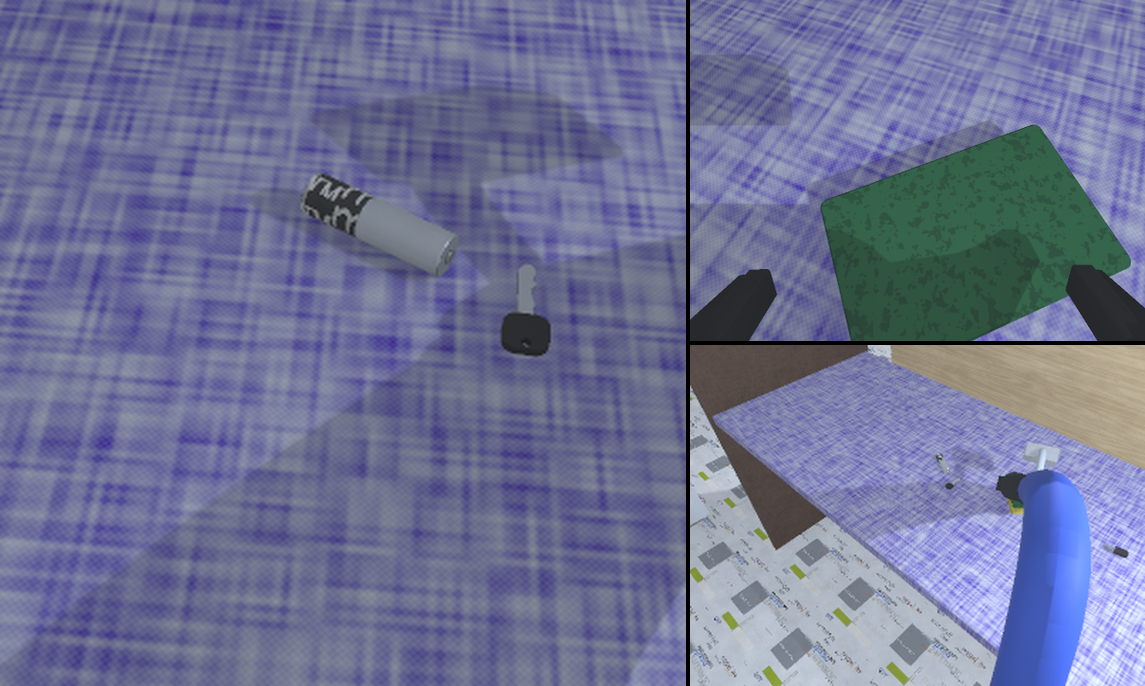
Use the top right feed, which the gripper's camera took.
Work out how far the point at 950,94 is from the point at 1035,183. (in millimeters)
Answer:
87 millimeters
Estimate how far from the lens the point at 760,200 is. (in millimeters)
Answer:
154 millimeters
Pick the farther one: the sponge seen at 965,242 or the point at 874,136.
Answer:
the point at 874,136
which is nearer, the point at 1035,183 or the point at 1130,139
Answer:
the point at 1035,183
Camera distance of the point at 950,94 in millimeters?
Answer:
178 millimeters
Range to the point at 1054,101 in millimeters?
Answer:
171 millimeters
